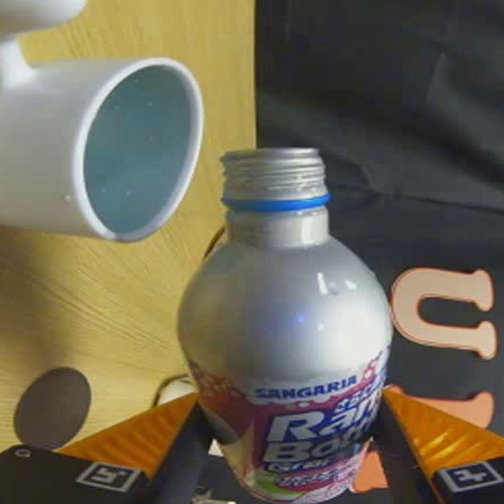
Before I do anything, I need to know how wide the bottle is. 0.061 m
